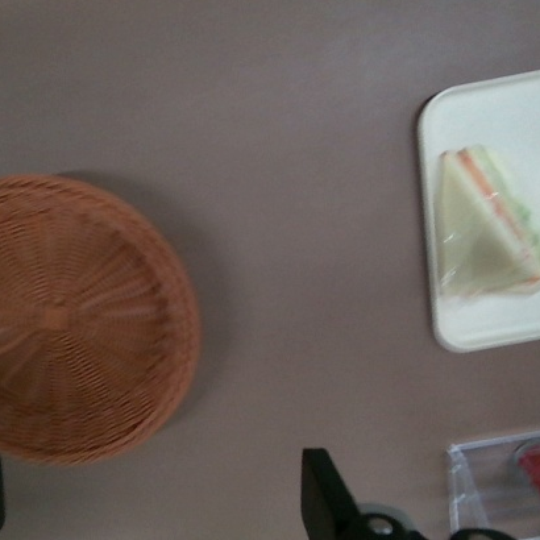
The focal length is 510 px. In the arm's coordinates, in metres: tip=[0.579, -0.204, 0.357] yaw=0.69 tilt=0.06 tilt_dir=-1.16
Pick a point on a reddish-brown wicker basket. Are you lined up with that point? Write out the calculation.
Reddish-brown wicker basket: at (45, 320)
Spot straight below the gripper: (213, 257)
Offset right in the image ≈ -0.176 m
Offset up in the image ≈ -0.065 m
Image right, in the arm's axes = (cos(yaw), sin(yaw)) = (cos(0.69), sin(0.69)) = (0.771, 0.637)
Image up, in the arm's axes = (-sin(yaw), cos(yaw)) = (-0.637, 0.771)
Move = offset right × image right + offset up × image up = -0.176 × (0.771, 0.637) + (-0.065) × (-0.637, 0.771) = (-0.094, -0.162) m
New position = tip + move = (0.579, -0.204) + (-0.094, -0.162) = (0.485, -0.366) m
Length of the move = √((-0.094)² + (-0.162)²) = 0.187 m
Lined up (within 0.02 m)? 0.187 ≥ 0.02, so no
